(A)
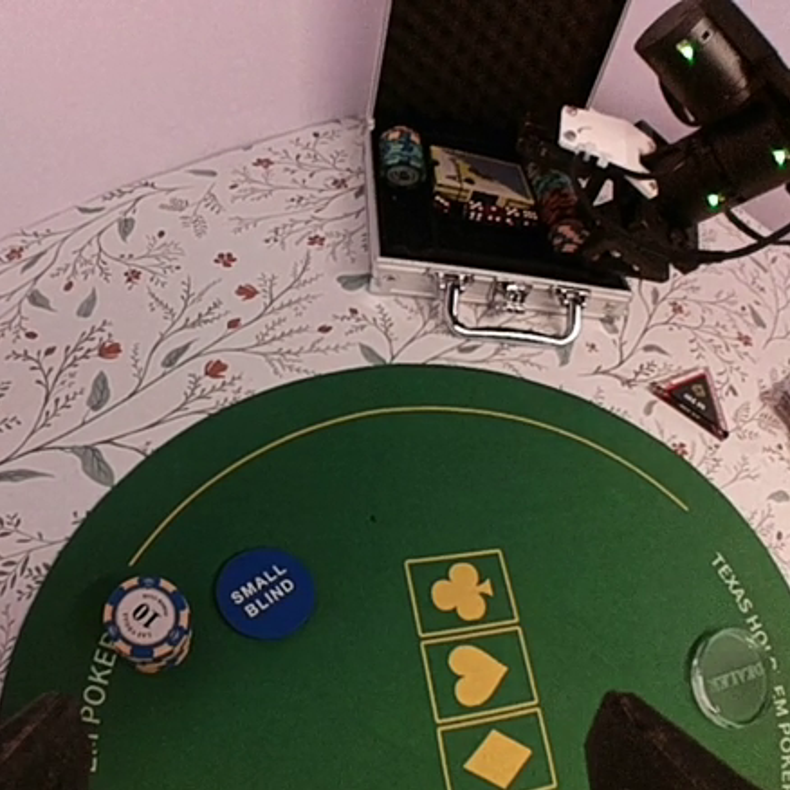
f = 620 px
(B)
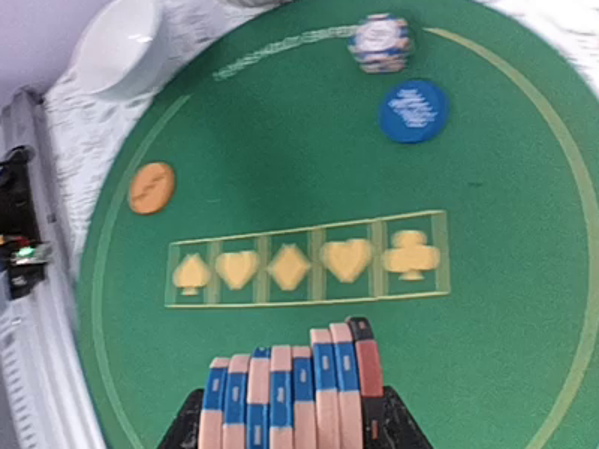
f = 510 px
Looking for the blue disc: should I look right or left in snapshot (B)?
right
